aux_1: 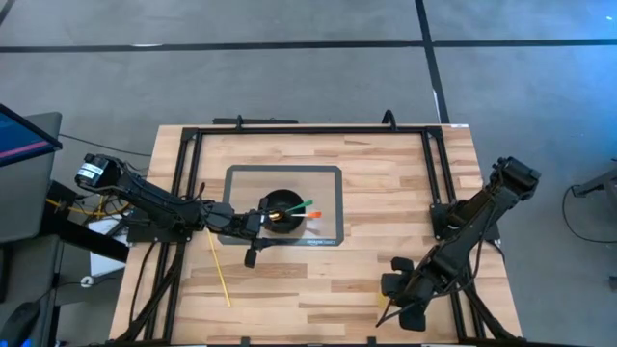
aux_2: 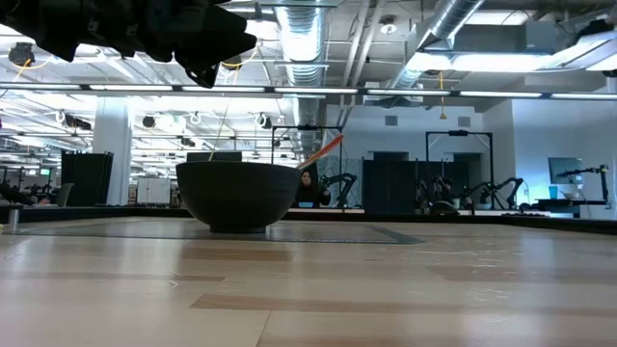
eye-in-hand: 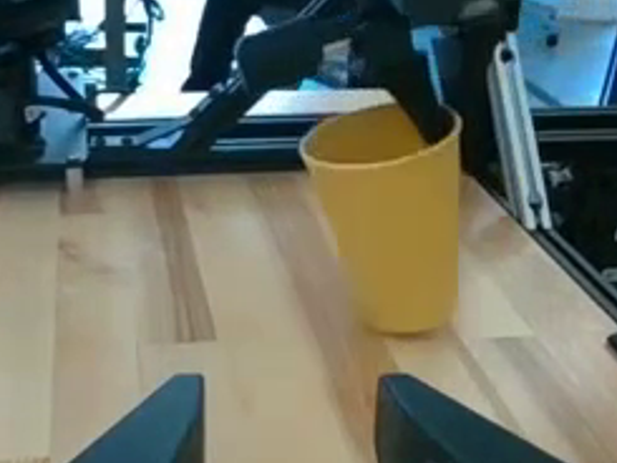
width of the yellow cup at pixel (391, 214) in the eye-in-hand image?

6.6cm

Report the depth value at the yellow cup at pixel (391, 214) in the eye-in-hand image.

40.3cm

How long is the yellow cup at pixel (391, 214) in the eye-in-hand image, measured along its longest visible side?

12.2cm

